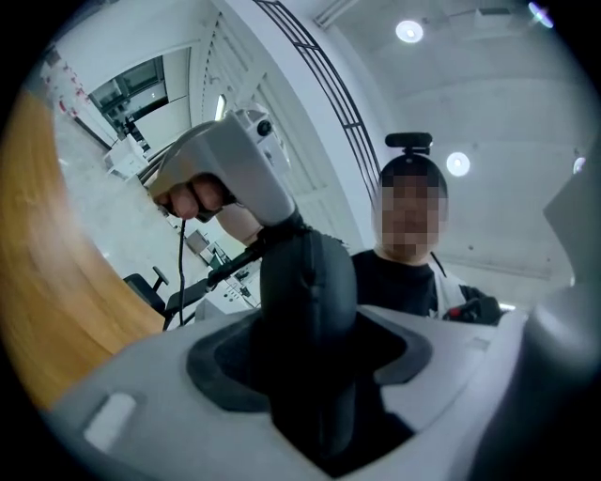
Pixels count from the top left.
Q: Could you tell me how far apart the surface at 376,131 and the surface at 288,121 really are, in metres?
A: About 1.613 metres apart.
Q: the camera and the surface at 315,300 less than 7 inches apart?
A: yes
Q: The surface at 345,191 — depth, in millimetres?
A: I'd say 1578 millimetres.
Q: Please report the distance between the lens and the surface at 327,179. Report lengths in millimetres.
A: The depth is 1685 millimetres.
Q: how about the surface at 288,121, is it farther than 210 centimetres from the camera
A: no
